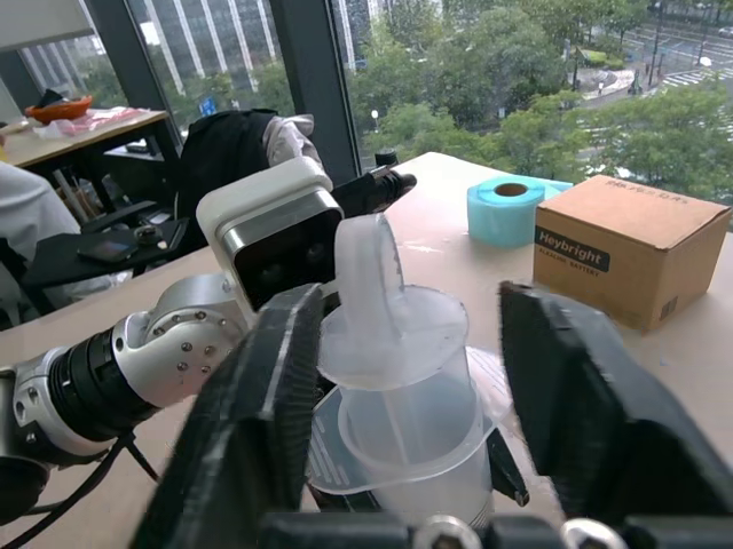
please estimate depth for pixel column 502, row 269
47.9cm
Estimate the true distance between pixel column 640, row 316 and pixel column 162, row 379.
36.1cm
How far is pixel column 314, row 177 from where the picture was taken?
15.8cm
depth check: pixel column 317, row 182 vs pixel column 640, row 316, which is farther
pixel column 640, row 316
